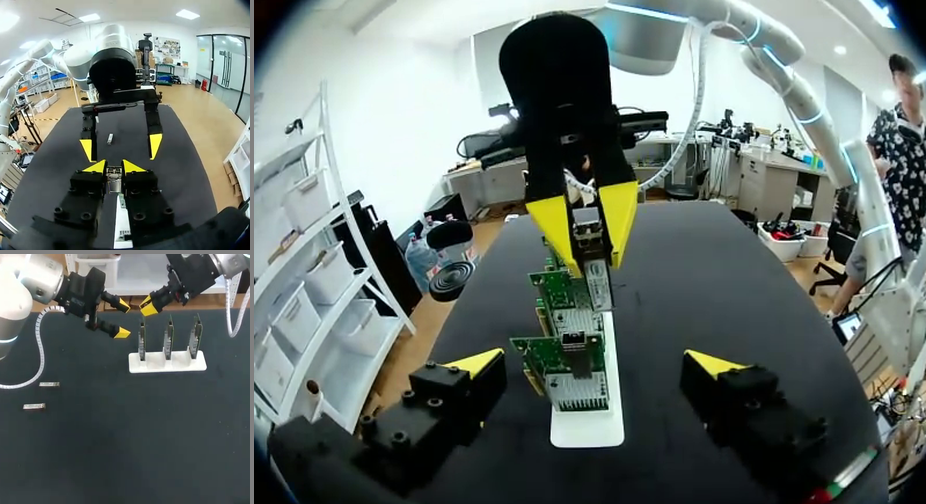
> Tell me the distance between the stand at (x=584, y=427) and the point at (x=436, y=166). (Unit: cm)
293.0 cm
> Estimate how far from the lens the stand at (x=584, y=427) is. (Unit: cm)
21.8 cm
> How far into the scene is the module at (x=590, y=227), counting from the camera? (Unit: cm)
11.8 cm
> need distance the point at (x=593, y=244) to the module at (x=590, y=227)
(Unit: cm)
0.9 cm
